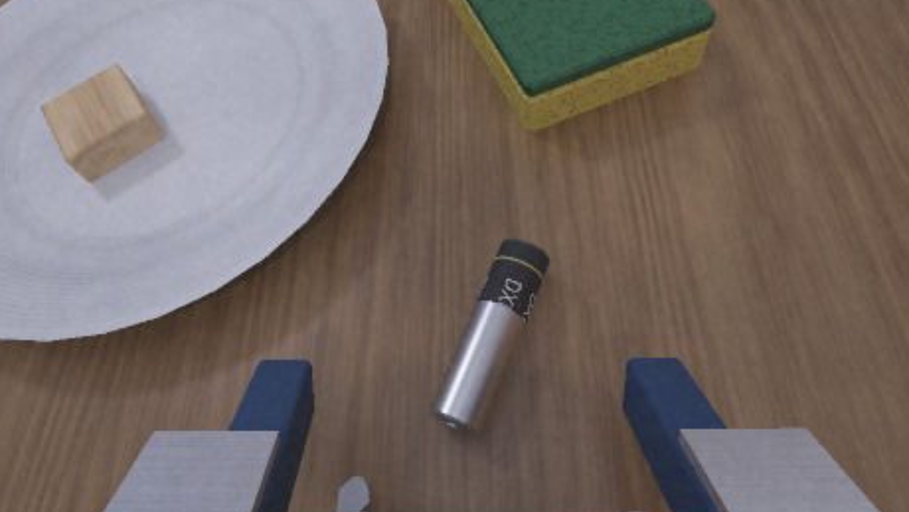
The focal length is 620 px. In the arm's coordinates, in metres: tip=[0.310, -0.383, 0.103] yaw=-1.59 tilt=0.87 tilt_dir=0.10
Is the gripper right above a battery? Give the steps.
Battery: at (491, 339)
Going straight down, the gripper lands at: (473, 399)
Error right in the image ≈ 0.005 m
Error up in the image ≈ 0.015 m
Image right, in the arm's axes = (cos(yaw), sin(yaw)) = (cos(-1.59), sin(-1.59)) = (-0.019, -1.000)
Image up, in the arm's axes = (-sin(yaw), cos(yaw)) = (1.000, -0.019)
Move = error right · image right + error up · image up = 0.005 · (-0.019, -1.000) + 0.015 · (1.000, -0.019) = (0.015, -0.005) m
Target = tip + move = (0.310, -0.383) + (0.015, -0.005) = (0.325, -0.388) m
Length of the move = √(0.015² + (-0.005)²) = 0.016 m
Lined up (within 0.02 m)? 0.016 < 0.02, so yes
